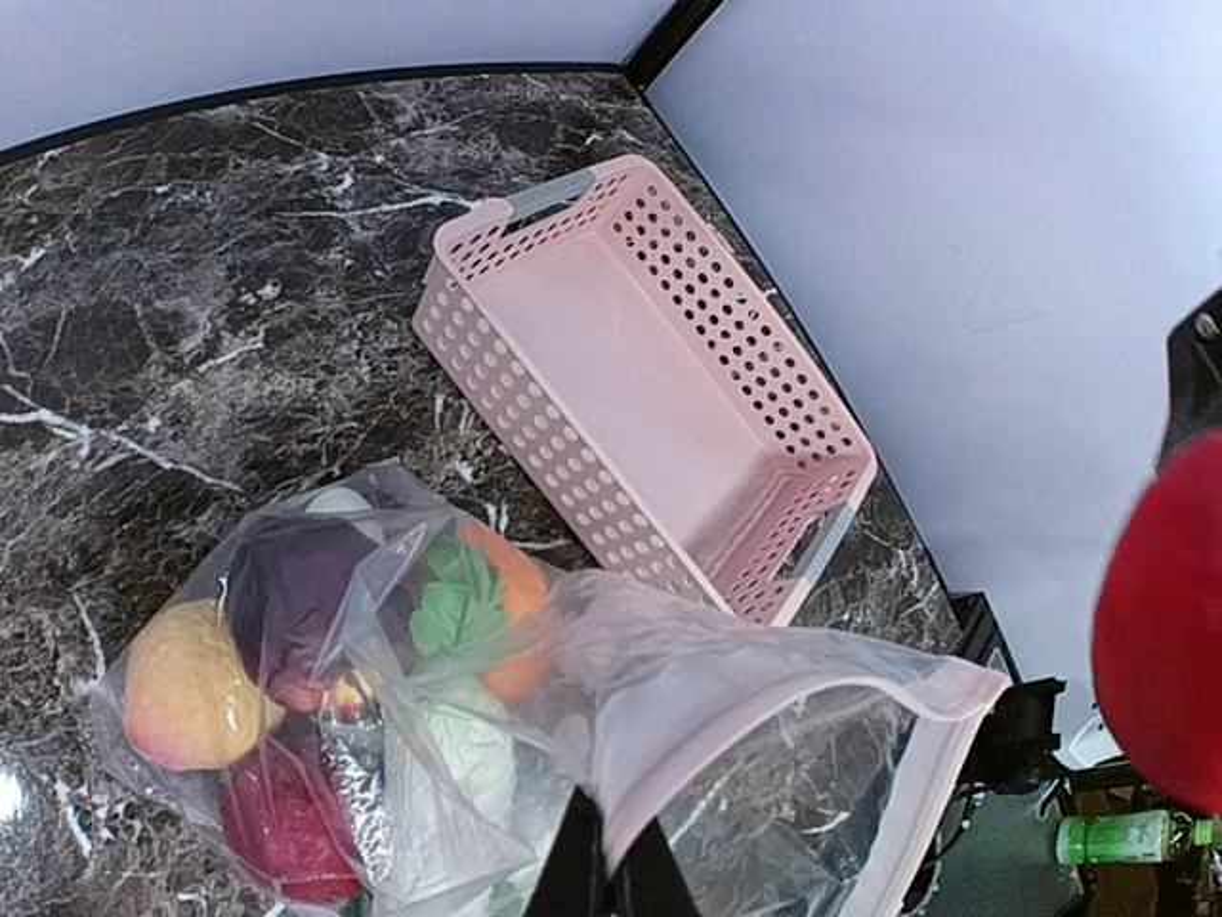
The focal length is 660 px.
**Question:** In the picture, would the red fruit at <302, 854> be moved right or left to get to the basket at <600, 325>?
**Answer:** right

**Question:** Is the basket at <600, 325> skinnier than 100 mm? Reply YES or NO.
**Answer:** NO

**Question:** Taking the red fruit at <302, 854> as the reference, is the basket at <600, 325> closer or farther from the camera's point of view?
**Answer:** farther

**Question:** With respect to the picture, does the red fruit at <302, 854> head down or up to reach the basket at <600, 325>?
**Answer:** up

